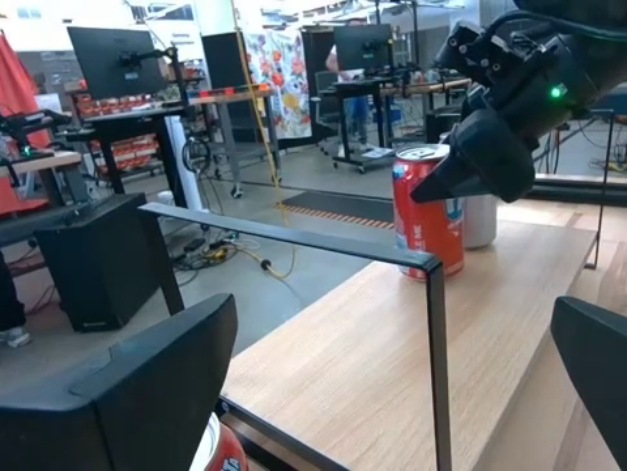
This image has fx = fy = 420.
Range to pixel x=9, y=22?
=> Somewhere near 376.3 cm.
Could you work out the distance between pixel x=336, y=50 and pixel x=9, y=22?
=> My estimate is 272.8 cm.
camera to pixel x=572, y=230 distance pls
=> It's 46.8 cm away.
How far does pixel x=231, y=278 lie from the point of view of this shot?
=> 256.4 cm, roughly.
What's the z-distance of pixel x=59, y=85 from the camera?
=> I'd say 401.0 cm.
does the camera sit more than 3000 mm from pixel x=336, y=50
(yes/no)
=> yes
